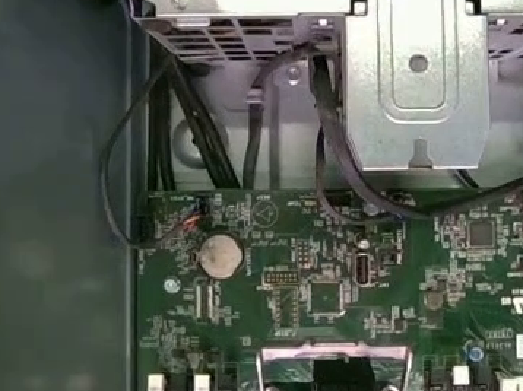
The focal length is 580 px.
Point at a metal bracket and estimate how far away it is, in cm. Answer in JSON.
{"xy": [417, 54], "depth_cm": 19.5}
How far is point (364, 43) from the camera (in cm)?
19.6
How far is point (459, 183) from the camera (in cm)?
28.4
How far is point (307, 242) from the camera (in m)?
0.27
